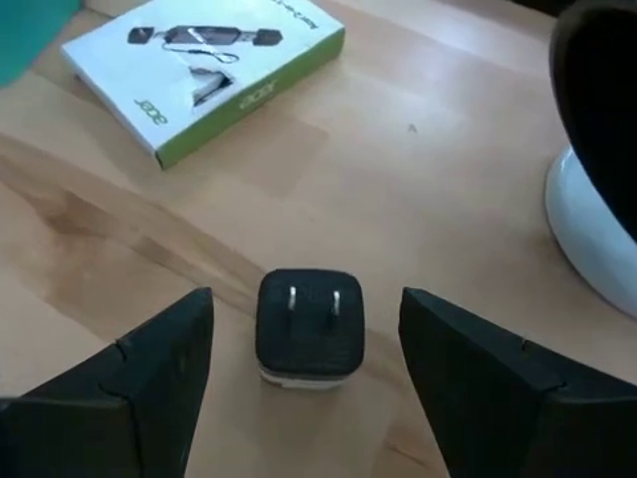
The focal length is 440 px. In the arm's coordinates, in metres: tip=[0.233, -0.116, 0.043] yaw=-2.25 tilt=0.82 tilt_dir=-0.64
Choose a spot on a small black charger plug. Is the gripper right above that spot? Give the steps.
Small black charger plug: at (308, 337)
Spot straight below the gripper: (314, 326)
Error right in the image ~ -0.001 m
Error up in the image ~ -0.003 m
Image right, in the arm's axes = (cos(yaw), sin(yaw)) = (cos(-2.25), sin(-2.25)) = (-0.628, -0.778)
Image up, in the arm's axes = (-sin(yaw), cos(yaw)) = (0.778, -0.628)
Move = error right * image right + error up * image up = -0.001 * (-0.628, -0.778) + (-0.003) * (0.778, -0.628) = (-0.002, 0.003) m
Goal = tip + move = (0.233, -0.116) + (-0.002, 0.003) = (0.231, -0.113) m
Length of the move = sqrt((-0.002)**2 + 0.003**2) = 0.004 m
Lined up (within 0.02 m)? 0.004 < 0.02, so yes
